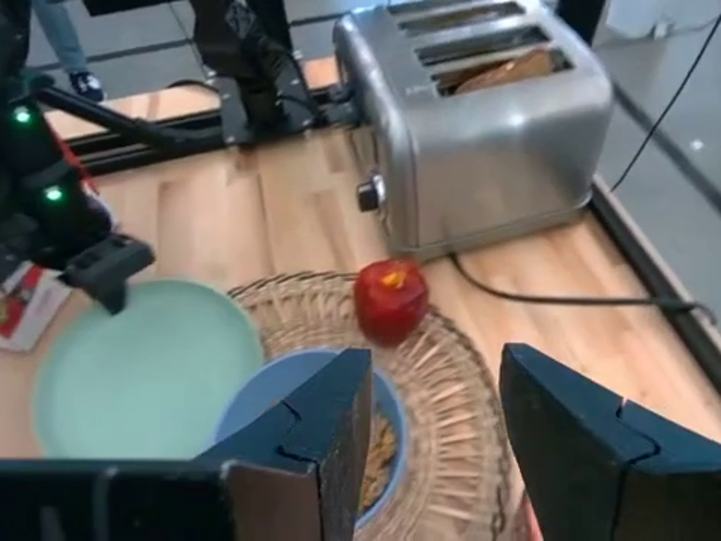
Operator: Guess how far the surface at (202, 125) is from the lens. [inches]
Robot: The depth is 29.0 in.
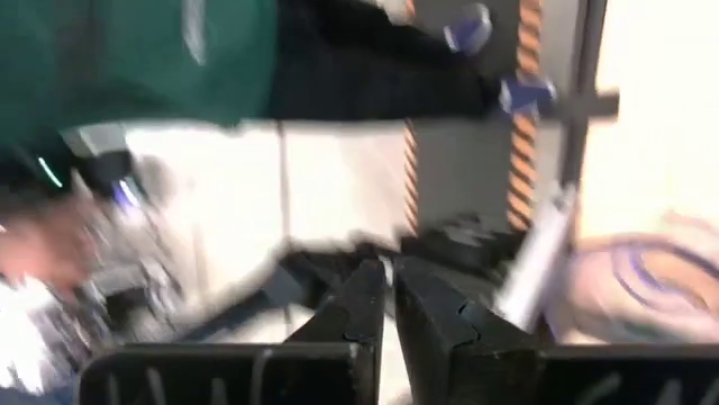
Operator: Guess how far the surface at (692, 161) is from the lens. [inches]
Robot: The depth is 10.1 in.
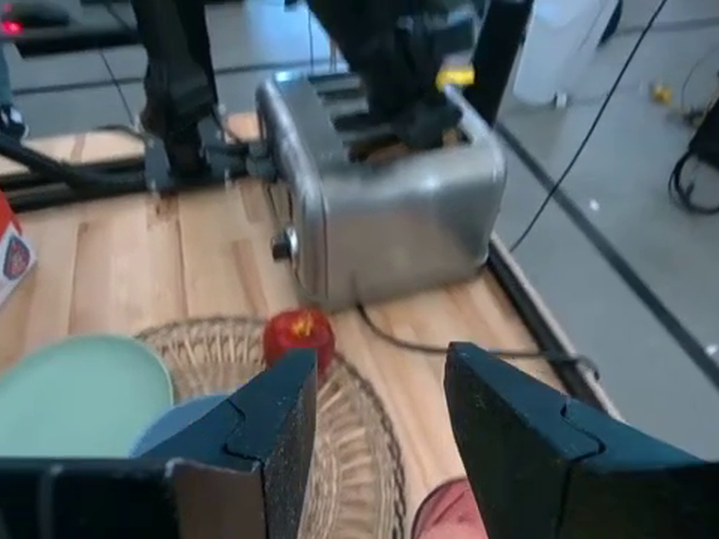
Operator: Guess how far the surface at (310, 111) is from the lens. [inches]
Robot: The depth is 21.4 in.
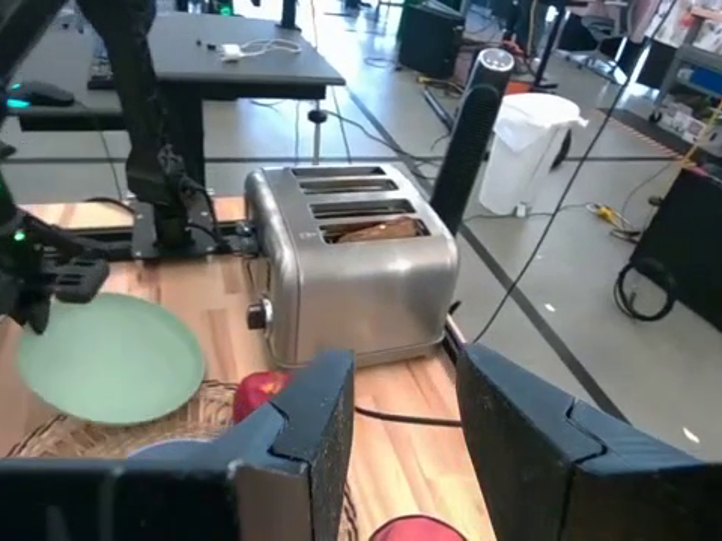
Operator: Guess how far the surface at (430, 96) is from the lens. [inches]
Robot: The depth is 172.2 in.
